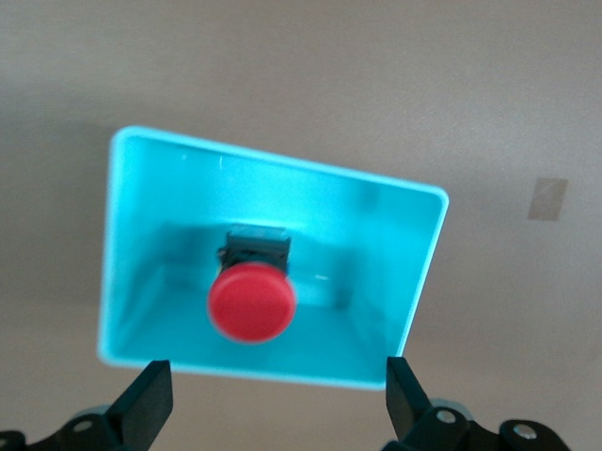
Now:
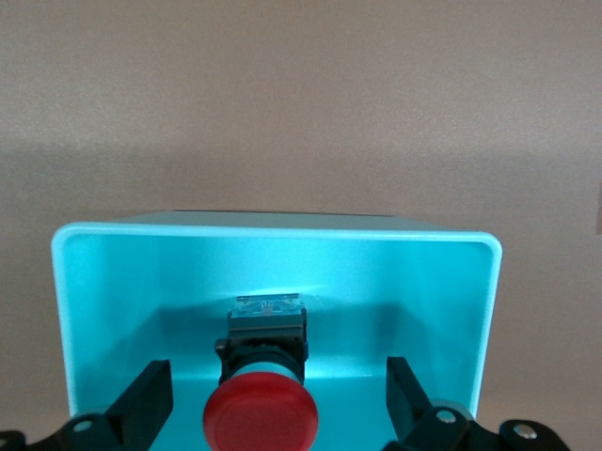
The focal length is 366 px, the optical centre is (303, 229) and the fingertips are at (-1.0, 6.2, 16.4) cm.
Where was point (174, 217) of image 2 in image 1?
[203, 137]
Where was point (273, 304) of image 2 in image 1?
[264, 232]
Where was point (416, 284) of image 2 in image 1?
[379, 232]
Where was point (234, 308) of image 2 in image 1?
[232, 230]
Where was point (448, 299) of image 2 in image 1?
[402, 241]
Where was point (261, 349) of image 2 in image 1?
[254, 257]
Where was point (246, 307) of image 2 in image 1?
[242, 231]
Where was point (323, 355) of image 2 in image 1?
[298, 283]
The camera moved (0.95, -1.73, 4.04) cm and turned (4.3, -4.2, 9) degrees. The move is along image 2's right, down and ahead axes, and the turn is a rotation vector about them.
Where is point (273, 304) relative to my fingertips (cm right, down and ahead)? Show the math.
In image 1: (264, 232)
Lens distortion: small
Without the rotation = (264, 232) rotated by (-4.3, 4.2, -9) degrees = (294, 263)
Parallax in y = 263 - 304 = -41 px
Pixels from centre = 263 - 229 = 34 px
Depth = (focal length × move down - pixels from centre × move ahead) / parallax = (366 × (-1.73) - 34 × 4.04) / (-41) = (-633.18 - 137.36) / (-41) = -770.54 / (-41) = 18.8 cm
Right of the camera = (x - centre x) × depth / focal length = (273 - 303) × 18.8 / 366 = -1.5 cm
Down from the camera = (y - centre y) × depth / focal length = (304 - 229) × 18.8 / 366 = 3.9 cm
Offset = (right, down, depth) - fingertips = (-1.5, 3.9, 18.8) - (-1.0, 6.2, 16.4) = (-0.5, -2.3, 2.4) cm
Between the fingers? no
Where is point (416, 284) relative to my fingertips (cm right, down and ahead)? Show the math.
In image 1: (379, 232)
Lens distortion: small
Without the rotation = (379, 232) rotated by (-4.3, 4.2, -9) degrees = (409, 245)
Parallax in y = 245 - 284 = -39 px
Pixels from centre = 245 - 229 = 16 px
Depth = (focal length × move down - pixels from centre × move ahead) / parallax = (366 × (-1.73) - 16 × 4.04) / (-39) = (-633.18 - 64.64) / (-39) = -697.82 / (-39) = 17.9 cm
Right of the camera = (x - centre x) × depth / focal length = (416 - 303) × 17.9 / 366 = 5.5 cm
Down from the camera = (y - centre y) × depth / focal length = (284 - 229) × 17.9 / 366 = 2.7 cm
Offset = (right, down, depth) - fingertips = (5.5, 2.7, 17.9) - (-1.0, 6.2, 16.4) = (6.5, -3.5, 1.5) cm
Between the fingers? no
